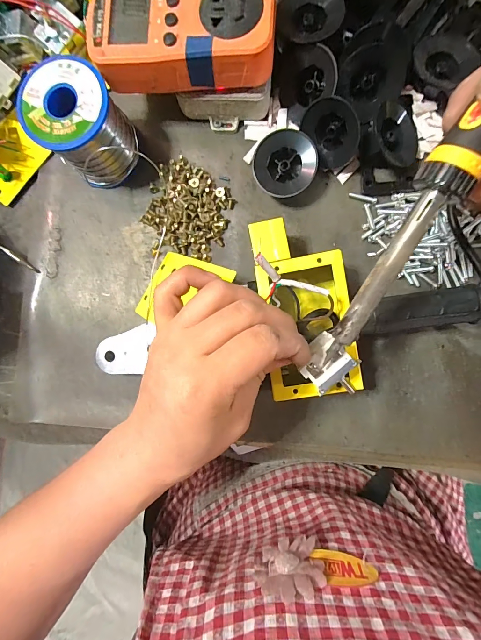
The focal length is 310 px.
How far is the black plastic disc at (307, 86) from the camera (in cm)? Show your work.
Edge pixels: (297, 44), (297, 125)
Real size ≈ 6.2 cm
Size in the image = 125 − 44 = 81 px
Depth = focal length × real size / size in the image = 310 × 6.2 / 81 = 23.7 cm
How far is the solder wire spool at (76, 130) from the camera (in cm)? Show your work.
Edge pixels: (29, 70), (131, 172)
Real size ≈ 11.3 cm
Size in the image = √((131 − 29)² + (172 − 70)²) = 144 px
Depth = focal length × real size / size in the image = 310 × 11.3 / 144 = 24.3 cm
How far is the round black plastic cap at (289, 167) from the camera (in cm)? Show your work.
Edge pixels: (285, 128), (285, 199)
Real size ≈ 5.7 cm
Size in the image = 199 − 128 = 71 px
Depth = focal length × real size / size in the image = 310 × 5.7 / 71 = 24.9 cm
